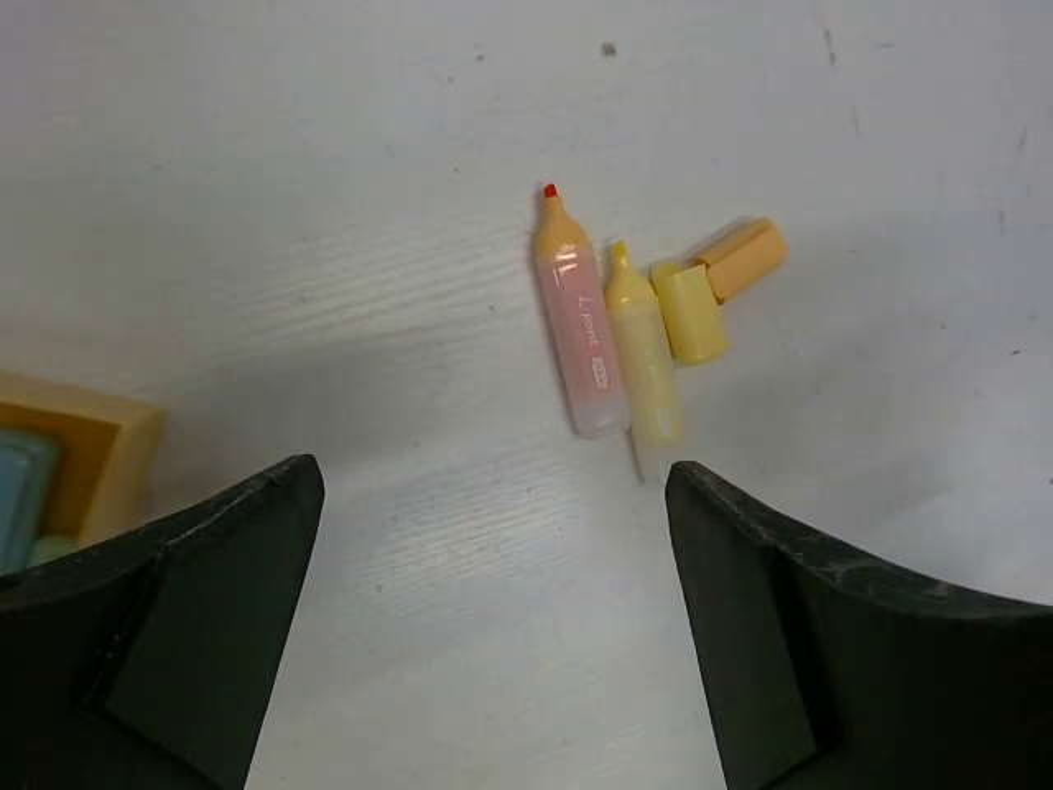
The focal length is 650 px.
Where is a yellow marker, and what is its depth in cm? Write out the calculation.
Pixel: (642, 341)
Edge pixels: (620, 366), (670, 356)
Apparent size = √((670 - 620)² + (366 - 356)²) = 51 px
Actual size ≈ 2.2 cm
Depth = focal length · actual size / apparent size = 650 · 2.2 / 51 = 28.0 cm
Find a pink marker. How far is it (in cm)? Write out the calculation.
Pixel: (571, 288)
Edge pixels: (548, 185), (604, 434)
Apparent size = √((604 - 548)² + (434 - 185)²) = 255 px
Actual size ≈ 10.3 cm
Depth = focal length · actual size / apparent size = 650 · 10.3 / 255 = 26.3 cm
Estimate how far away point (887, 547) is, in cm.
32.5
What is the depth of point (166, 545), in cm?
9.2
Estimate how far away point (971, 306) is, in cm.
32.9
